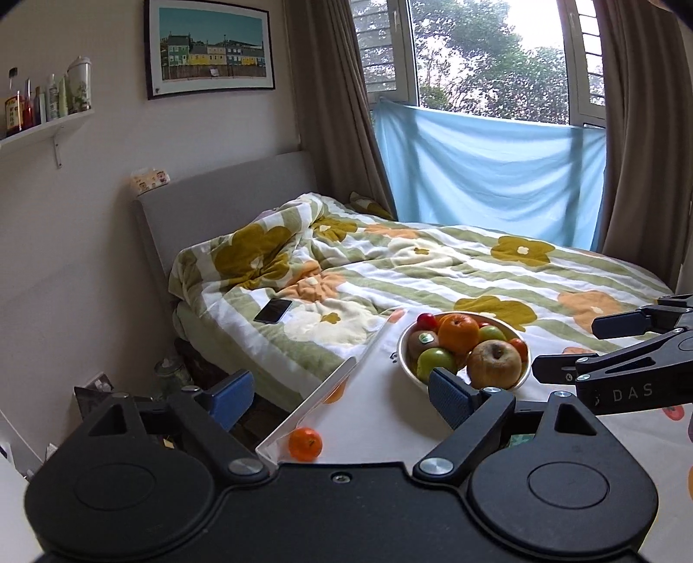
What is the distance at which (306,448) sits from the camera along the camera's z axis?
1.085 feet

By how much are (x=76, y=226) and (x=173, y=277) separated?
17.31 inches

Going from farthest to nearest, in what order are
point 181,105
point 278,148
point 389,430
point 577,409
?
point 278,148 > point 181,105 > point 389,430 > point 577,409

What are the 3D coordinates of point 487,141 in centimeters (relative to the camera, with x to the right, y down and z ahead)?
(77.1, -83.7, 143.0)

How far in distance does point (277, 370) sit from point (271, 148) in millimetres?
1308

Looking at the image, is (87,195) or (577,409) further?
(87,195)

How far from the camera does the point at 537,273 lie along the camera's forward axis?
1043 millimetres

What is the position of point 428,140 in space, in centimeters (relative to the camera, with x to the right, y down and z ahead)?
(48.8, -88.8, 159.6)

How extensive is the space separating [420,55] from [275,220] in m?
1.31

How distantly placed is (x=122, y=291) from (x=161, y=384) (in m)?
0.41

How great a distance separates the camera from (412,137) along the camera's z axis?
64.43 inches

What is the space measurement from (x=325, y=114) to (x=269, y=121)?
1.101ft

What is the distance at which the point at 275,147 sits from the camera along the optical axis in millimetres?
1631

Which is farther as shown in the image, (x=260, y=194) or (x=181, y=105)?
(x=260, y=194)

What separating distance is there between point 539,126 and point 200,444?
1.81m

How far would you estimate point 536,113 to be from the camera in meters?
1.24

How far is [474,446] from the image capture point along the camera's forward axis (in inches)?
2.64

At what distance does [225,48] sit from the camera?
1127mm

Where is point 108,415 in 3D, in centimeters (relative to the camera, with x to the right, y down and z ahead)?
(-6.8, 3.4, 7.3)

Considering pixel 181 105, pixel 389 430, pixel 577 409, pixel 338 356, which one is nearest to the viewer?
pixel 577 409

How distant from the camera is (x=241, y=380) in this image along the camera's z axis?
134mm

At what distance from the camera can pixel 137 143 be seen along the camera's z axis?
970mm

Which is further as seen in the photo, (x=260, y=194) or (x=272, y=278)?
(x=260, y=194)
